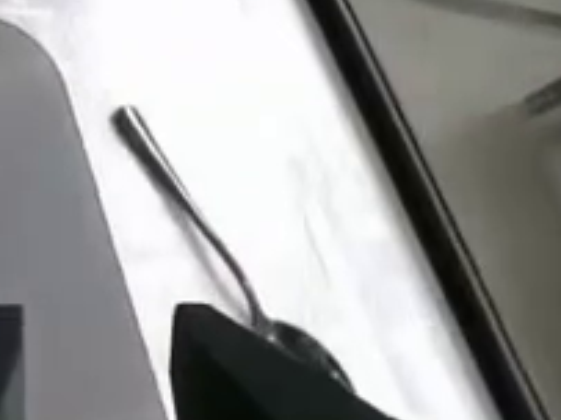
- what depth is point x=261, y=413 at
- 8.2cm.
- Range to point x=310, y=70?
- 56.6cm.
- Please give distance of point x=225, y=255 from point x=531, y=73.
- 303.3cm.
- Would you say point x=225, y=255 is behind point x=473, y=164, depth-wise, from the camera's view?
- No.
